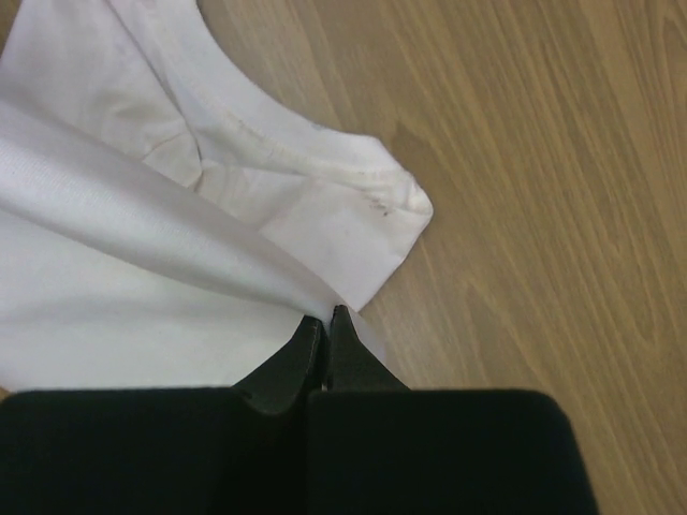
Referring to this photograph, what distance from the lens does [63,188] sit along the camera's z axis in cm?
11.1

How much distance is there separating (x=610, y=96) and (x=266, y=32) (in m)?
0.206

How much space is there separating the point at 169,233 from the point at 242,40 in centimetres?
16.7

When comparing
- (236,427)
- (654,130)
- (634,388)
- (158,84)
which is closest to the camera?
(236,427)

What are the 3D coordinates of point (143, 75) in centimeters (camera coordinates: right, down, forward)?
(-11.1, -10.0, 22.7)

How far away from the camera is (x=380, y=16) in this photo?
0.783ft

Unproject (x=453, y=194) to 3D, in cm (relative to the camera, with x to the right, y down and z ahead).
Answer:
(6.4, -3.9, 25.3)

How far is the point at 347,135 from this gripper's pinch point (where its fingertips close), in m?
0.126

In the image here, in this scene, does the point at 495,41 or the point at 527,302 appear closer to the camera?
the point at 495,41

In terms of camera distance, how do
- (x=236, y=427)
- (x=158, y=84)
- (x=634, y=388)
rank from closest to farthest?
(x=236, y=427) < (x=158, y=84) < (x=634, y=388)

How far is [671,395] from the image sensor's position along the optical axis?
27.6 cm

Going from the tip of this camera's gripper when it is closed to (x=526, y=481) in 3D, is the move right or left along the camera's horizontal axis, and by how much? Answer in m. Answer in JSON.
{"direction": "right", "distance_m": 0.019}

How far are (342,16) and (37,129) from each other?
18.0cm

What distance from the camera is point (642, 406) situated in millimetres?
276

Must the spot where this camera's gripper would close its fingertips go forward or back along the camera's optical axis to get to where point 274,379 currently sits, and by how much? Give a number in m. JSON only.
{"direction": "back", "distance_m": 0.064}

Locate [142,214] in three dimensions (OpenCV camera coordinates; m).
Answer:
(-0.057, -0.013, 0.116)

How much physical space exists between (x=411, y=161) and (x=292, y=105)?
0.077m

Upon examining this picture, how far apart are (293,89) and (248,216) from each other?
77mm

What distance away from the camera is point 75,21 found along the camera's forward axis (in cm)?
22.3

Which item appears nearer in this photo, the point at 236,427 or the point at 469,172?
the point at 236,427

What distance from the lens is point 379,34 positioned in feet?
0.787

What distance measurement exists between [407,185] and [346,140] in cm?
4.4

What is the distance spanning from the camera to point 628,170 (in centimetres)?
25.6

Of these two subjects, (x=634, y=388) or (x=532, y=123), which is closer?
(x=532, y=123)

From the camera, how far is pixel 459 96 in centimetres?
24.6

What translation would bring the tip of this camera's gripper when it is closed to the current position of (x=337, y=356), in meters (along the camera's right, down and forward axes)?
(0.004, 0.003, -0.052)

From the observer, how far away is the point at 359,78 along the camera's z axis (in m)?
0.242
